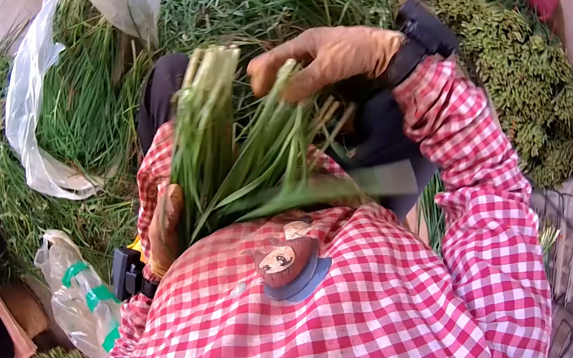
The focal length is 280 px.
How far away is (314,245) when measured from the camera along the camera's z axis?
0.776ft

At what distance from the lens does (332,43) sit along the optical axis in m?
0.23

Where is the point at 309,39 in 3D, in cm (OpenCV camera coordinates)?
(2.5, -13.8, 24.8)

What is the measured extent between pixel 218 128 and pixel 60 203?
2.615 ft

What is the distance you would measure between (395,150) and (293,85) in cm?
26.5

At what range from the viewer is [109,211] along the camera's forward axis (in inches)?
28.31

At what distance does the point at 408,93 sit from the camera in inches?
9.70

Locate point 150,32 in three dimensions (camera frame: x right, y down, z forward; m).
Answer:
(-0.326, -0.352, 0.536)

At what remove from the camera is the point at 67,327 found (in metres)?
0.60

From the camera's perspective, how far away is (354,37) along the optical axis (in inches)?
8.97

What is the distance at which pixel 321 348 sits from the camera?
0.13 metres

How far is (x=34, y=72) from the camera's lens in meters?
0.36

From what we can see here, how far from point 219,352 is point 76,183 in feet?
2.44

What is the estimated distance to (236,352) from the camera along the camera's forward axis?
0.14 meters

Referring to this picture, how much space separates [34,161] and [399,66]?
2.419ft

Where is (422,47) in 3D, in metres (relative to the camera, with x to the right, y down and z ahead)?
(0.134, -0.123, 0.219)

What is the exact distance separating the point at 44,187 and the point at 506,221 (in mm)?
859

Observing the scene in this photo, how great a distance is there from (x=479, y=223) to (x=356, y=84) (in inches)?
17.78
